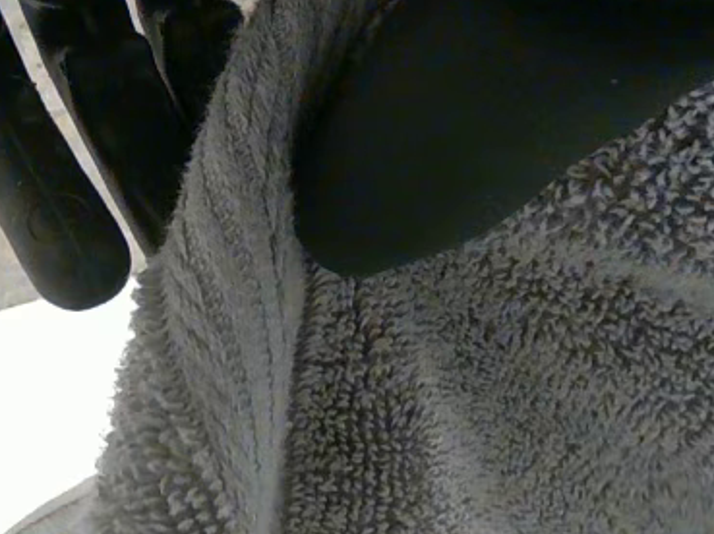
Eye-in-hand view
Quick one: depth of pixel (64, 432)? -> 16.2 in
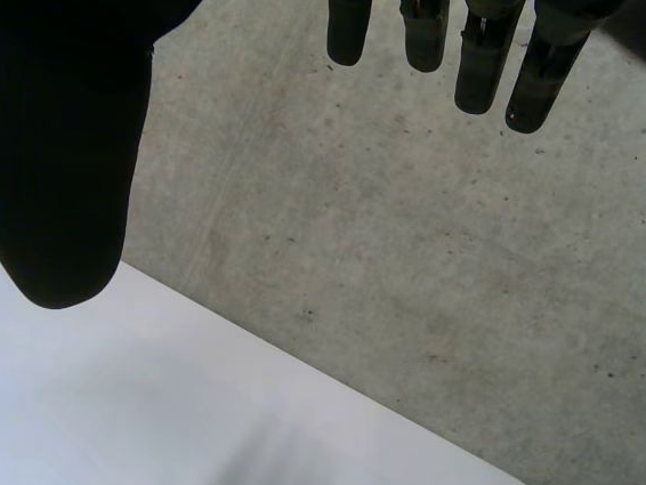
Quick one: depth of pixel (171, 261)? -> 29.5 in
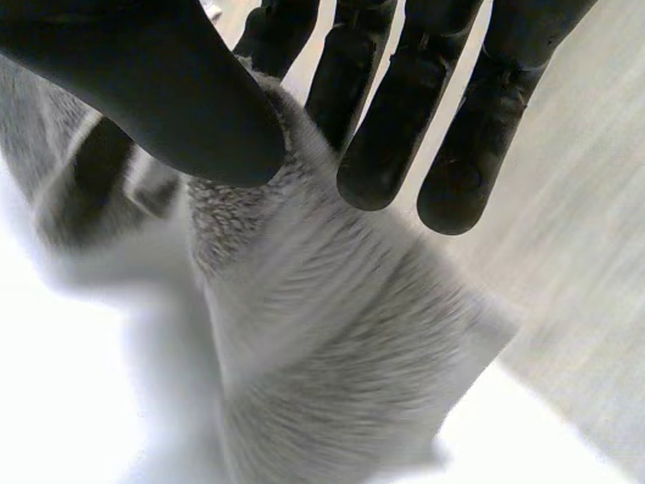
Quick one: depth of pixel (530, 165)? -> 22.8 in
